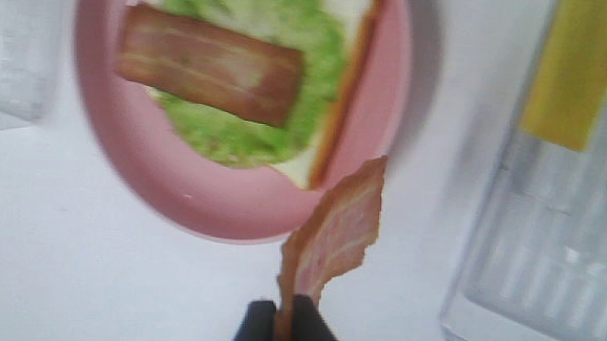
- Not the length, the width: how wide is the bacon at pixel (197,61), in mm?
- 42 mm
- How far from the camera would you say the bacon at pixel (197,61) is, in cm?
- 29.3 cm
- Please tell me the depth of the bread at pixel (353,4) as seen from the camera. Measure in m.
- 0.262 m
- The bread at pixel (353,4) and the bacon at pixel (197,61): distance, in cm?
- 8.9 cm
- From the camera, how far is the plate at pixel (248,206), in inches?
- 12.6 in
